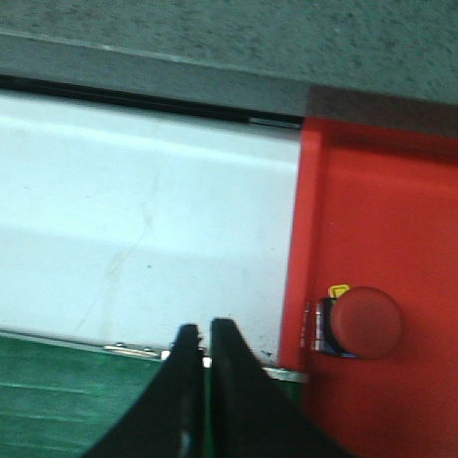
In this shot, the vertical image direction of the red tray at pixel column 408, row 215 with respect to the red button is up.
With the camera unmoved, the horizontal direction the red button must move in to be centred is left.
